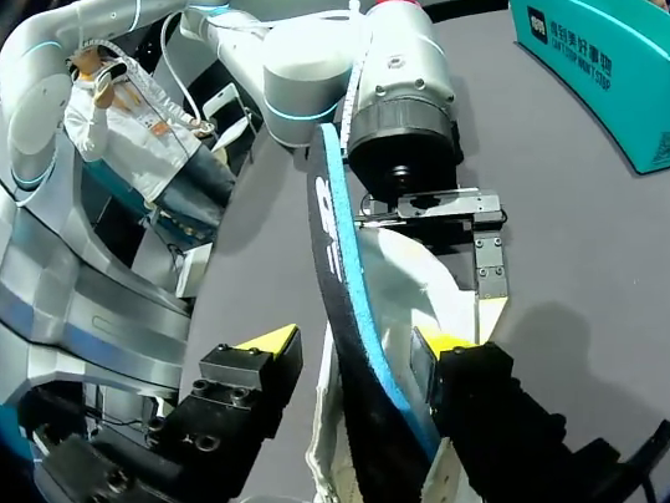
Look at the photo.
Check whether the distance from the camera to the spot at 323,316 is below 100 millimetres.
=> No
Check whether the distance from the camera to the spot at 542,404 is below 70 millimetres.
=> No
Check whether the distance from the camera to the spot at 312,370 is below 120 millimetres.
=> No
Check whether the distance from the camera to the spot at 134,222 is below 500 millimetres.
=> No
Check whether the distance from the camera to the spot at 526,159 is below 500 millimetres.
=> Yes
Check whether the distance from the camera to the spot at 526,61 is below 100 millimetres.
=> No
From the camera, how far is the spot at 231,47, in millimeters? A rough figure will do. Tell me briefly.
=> About 294 millimetres from the camera.
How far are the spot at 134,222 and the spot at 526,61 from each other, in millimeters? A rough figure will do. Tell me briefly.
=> Straight line: 1372 millimetres.
